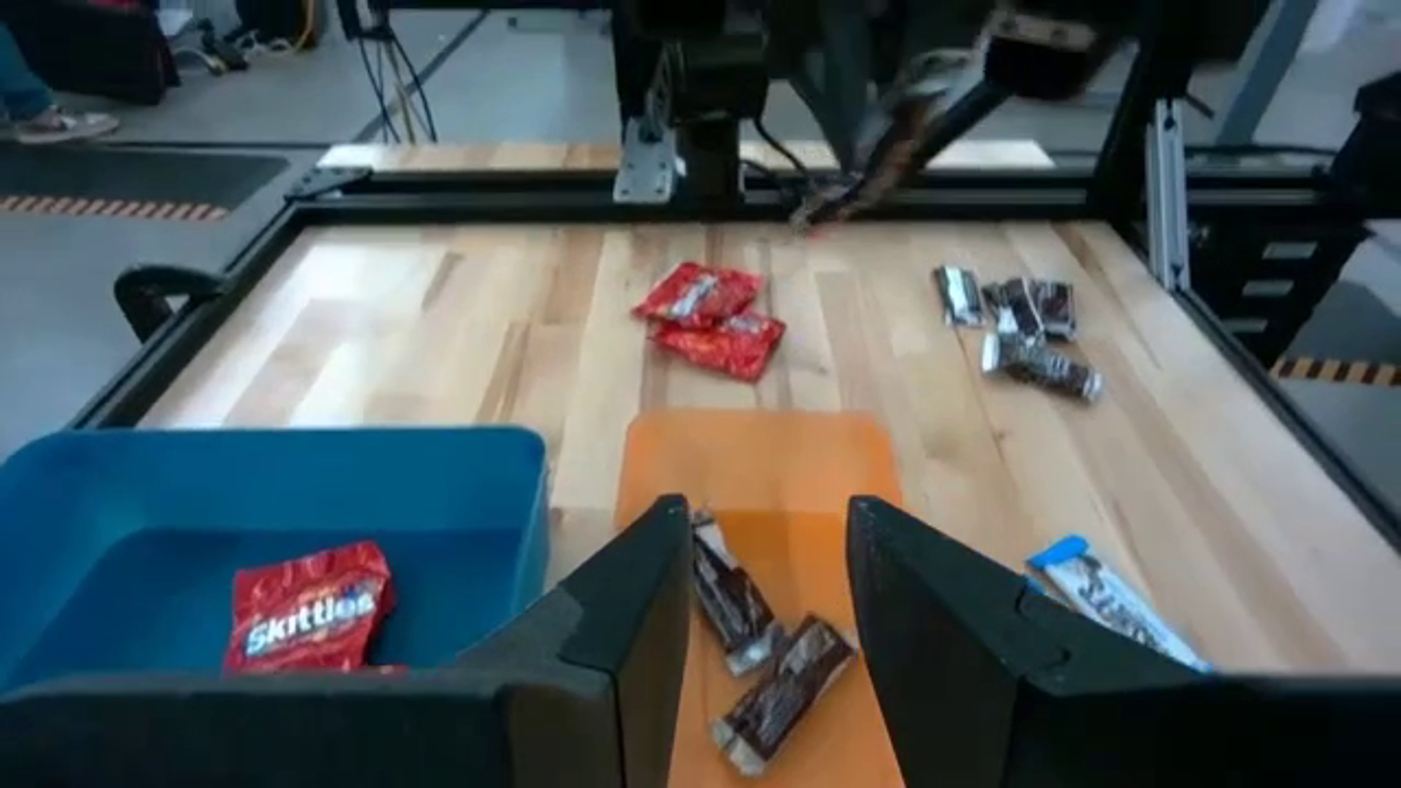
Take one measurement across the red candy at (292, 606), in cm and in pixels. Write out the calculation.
Actual size ≈ 7.5 cm
Endpoints: (235, 608), (391, 604)
Apparent size = √((391 − 235)² + (608 − 604)²) = 156 px
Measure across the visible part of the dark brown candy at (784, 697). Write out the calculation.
Actual size ≈ 2.2 cm
Endpoints: (762, 678), (805, 715)
Apparent size = √((805 − 762)² + (715 − 678)²) = 57 px
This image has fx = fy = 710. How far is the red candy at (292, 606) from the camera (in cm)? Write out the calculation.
Distance from the camera = focal length × actual size ÷ apparent size = 710 × 7.5 ÷ 156 = 34.1 cm
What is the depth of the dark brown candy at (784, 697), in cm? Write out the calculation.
Distance from the camera = focal length × actual size ÷ apparent size = 710 × 2.2 ÷ 57 = 27.4 cm
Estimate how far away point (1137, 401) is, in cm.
45.6
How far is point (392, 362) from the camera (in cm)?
49.0
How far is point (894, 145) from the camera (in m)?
0.233
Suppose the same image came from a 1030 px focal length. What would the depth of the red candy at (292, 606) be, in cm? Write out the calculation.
Distance from the camera = focal length × actual size ÷ apparent size = 1030 × 7.5 ÷ 156 = 49.5 cm
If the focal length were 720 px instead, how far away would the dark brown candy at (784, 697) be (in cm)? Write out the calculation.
Distance from the camera = focal length × actual size ÷ apparent size = 720 × 2.2 ÷ 57 = 27.8 cm
